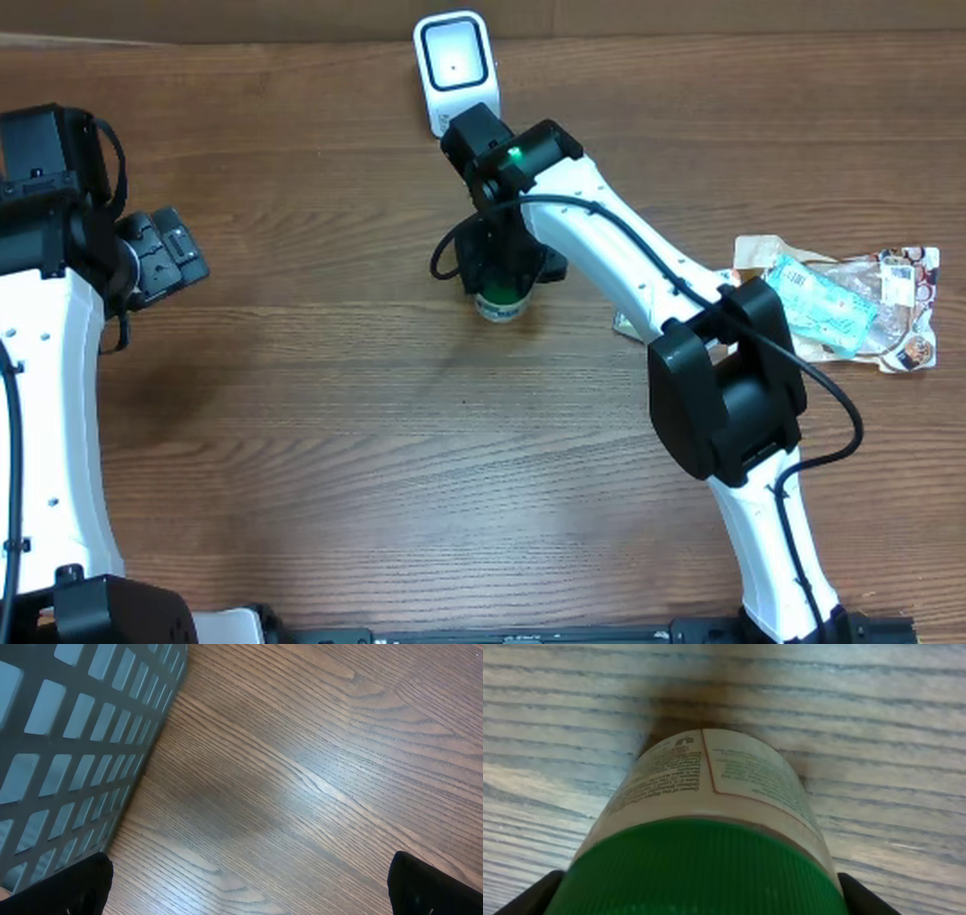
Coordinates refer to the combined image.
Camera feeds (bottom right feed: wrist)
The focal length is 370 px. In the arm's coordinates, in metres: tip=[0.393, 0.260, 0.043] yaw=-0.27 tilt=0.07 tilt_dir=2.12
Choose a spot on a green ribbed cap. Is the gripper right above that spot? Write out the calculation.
Green ribbed cap: pixel (696, 883)
Spot straight below the gripper: (710, 802)
Error right in the image ≈ 0.001 m
Error up in the image ≈ 0.025 m (as if seen from straight overhead; perspective puts the point's pixel below the landing spot)
Image right, in the arm's axes = (cos(yaw), sin(yaw)) = (cos(-0.27), sin(-0.27)) = (0.964, -0.267)
Image up, in the arm's axes = (-sin(yaw), cos(yaw)) = (0.267, 0.964)
Move = error right × image right + error up × image up = 0.001 × (0.964, -0.267) + 0.025 × (0.267, 0.964) = (0.008, 0.024) m
Target = tip + move = (0.393, 0.260) + (0.008, 0.024) = (0.401, 0.284) m
Length of the move = √(0.008² + 0.024²) = 0.025 m
Lined up (within 0.02 m)? 0.025 ≥ 0.02, so no
